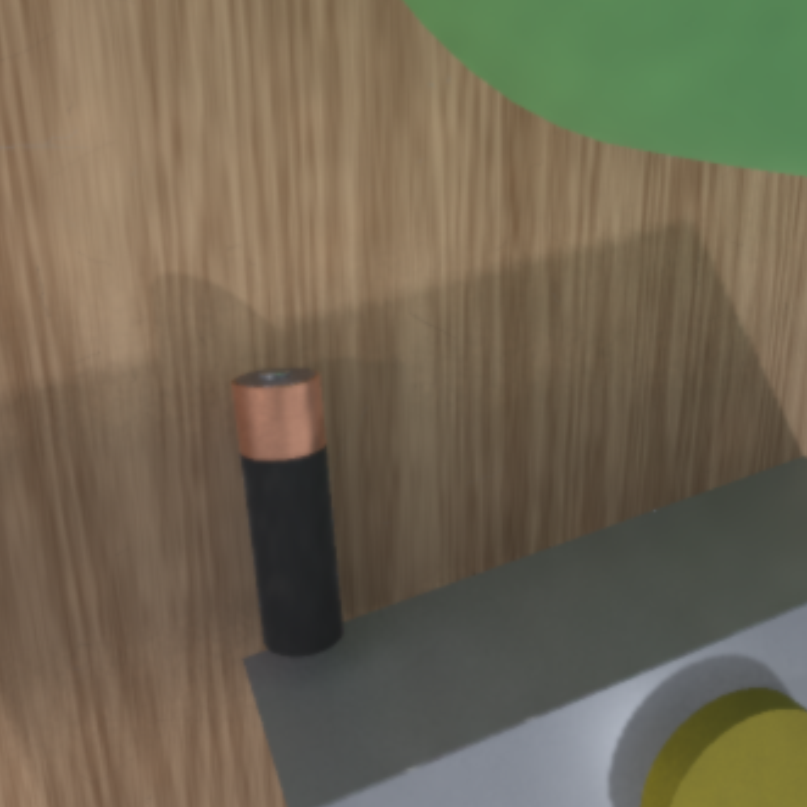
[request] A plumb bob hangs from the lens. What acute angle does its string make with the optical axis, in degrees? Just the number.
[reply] 23
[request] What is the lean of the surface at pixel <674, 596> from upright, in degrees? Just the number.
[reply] 0
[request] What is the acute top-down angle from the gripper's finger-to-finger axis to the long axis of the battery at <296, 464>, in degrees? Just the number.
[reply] 86
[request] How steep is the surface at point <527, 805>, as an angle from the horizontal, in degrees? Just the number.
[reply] 0
